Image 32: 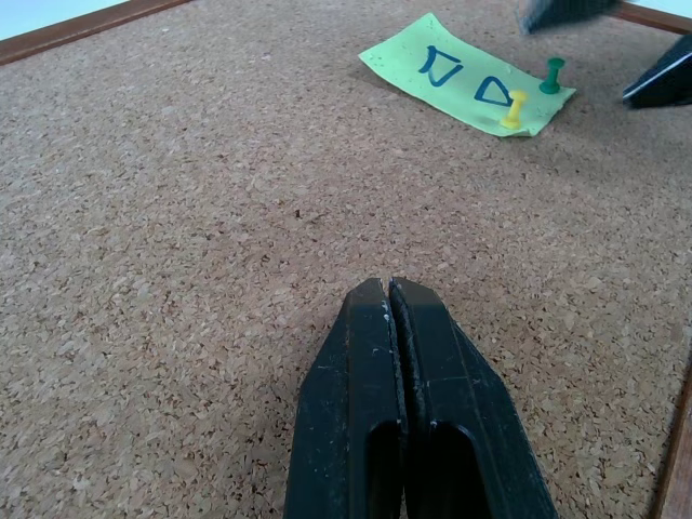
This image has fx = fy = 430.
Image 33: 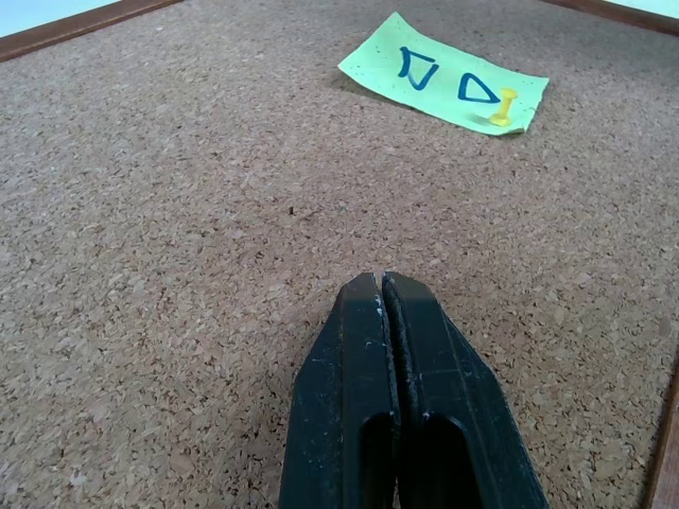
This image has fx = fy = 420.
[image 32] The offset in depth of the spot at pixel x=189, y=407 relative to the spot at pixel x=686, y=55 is -2.7cm.
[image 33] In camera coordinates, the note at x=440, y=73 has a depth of 17.9cm.
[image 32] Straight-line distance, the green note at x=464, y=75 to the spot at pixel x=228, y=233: 12.5cm.
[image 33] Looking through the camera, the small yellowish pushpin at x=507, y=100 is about 16.9cm away.
